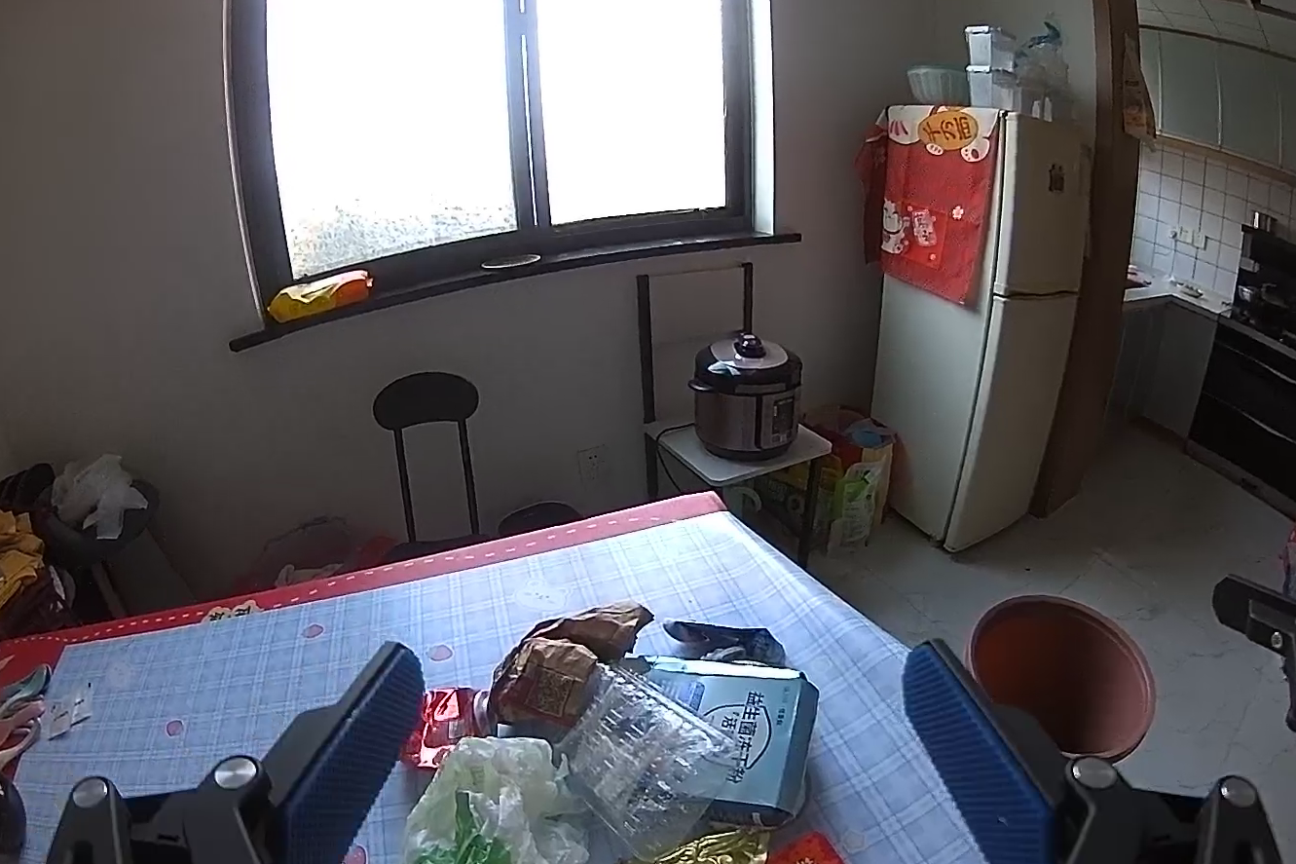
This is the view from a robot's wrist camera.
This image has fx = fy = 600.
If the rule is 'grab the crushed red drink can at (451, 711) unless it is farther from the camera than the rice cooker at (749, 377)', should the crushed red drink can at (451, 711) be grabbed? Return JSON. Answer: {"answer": "yes"}
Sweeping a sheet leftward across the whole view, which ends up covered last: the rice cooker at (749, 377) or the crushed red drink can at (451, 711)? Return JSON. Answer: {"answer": "the crushed red drink can"}
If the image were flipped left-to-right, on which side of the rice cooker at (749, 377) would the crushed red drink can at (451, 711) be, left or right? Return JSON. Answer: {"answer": "right"}
